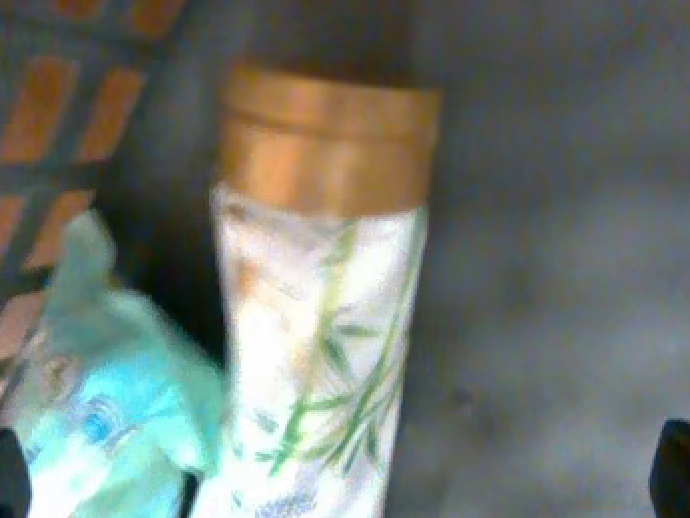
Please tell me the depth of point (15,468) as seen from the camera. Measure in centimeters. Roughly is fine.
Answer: 9 centimeters.
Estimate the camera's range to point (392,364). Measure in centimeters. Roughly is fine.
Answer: 16 centimeters.
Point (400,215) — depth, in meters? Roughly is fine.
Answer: 0.14 meters.
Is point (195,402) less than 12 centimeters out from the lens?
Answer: No.
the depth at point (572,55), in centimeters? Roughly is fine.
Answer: 15 centimeters.
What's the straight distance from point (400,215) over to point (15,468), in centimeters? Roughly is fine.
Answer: 8 centimeters.
